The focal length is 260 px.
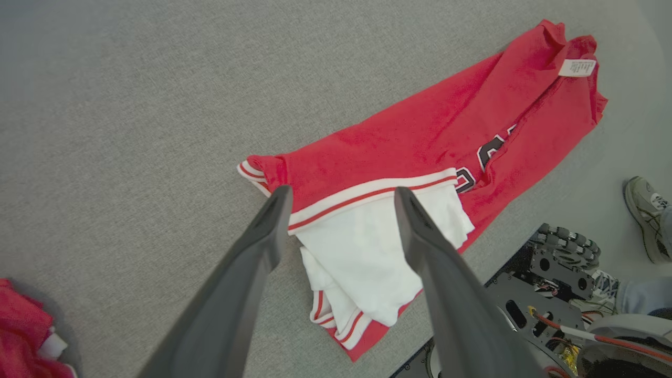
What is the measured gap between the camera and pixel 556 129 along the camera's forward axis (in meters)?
0.292

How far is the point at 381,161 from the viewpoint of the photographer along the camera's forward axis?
248 mm

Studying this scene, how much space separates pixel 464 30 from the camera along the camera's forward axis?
0.302 meters

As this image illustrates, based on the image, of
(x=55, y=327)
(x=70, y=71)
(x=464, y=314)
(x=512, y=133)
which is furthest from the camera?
(x=512, y=133)

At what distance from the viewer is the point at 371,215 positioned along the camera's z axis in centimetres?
22.6

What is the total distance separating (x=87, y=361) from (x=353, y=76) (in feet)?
1.095

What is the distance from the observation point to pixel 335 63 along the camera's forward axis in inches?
10.32

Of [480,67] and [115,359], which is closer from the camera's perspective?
[115,359]

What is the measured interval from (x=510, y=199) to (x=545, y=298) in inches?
18.19

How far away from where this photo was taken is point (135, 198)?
20.9 centimetres

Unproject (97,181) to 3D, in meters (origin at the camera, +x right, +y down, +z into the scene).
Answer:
(-0.197, 0.001, 0.207)

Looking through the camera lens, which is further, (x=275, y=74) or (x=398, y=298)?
(x=275, y=74)

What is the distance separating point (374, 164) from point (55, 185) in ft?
0.899

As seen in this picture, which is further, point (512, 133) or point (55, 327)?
point (512, 133)

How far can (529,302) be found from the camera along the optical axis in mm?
529

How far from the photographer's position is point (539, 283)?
0.535 m

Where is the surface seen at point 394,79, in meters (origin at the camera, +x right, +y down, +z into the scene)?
(0.063, -0.107, 0.270)

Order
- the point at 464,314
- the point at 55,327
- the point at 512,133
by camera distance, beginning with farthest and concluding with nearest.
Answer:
1. the point at 512,133
2. the point at 55,327
3. the point at 464,314

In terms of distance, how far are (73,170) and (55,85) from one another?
8.5 centimetres

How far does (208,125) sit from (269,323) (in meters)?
0.181

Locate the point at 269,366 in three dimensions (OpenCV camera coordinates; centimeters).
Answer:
(-5.6, 15.8, 21.2)

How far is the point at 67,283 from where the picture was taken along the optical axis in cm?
19.1

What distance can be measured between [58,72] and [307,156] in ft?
0.793
